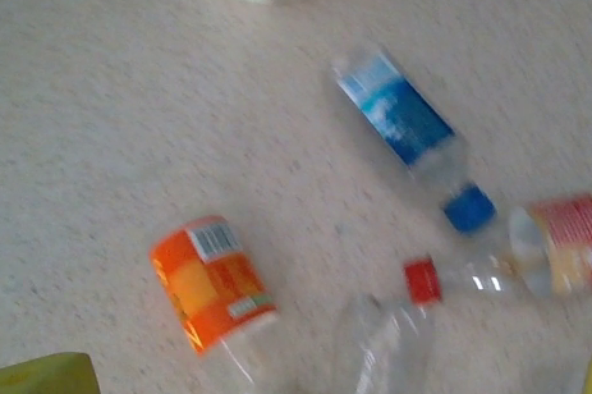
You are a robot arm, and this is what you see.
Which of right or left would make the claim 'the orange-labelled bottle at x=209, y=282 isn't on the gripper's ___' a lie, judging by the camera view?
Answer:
Left.
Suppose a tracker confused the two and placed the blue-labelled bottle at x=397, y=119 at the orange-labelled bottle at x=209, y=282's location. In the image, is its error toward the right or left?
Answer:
Left.
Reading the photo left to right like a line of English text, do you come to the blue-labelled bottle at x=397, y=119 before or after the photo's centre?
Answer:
After.
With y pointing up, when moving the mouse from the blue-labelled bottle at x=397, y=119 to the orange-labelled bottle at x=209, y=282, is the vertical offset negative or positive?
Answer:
Negative.
